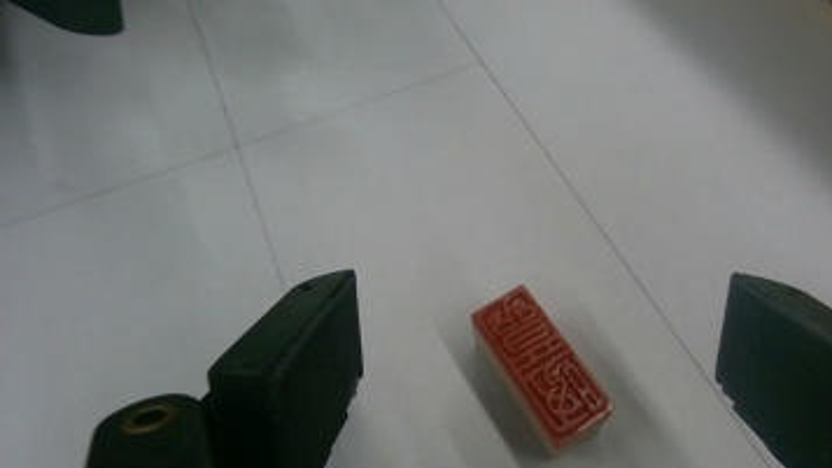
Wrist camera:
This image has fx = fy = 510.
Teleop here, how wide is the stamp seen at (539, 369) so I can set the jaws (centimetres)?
1.5 cm wide.
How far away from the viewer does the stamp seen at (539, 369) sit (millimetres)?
Maybe 111 mm.
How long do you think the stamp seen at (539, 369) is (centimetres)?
It's about 3.5 cm long.
